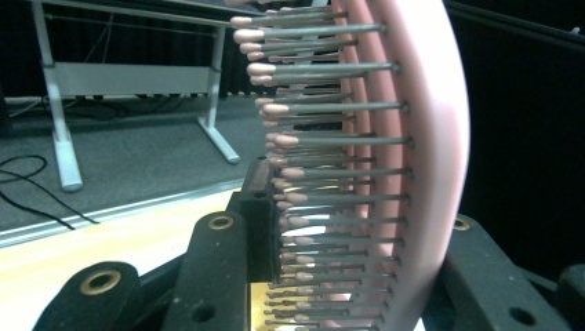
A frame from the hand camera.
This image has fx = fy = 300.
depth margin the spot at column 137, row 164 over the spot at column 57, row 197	0.3 meters
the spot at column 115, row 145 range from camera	1.5 meters
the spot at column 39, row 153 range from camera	1.3 meters
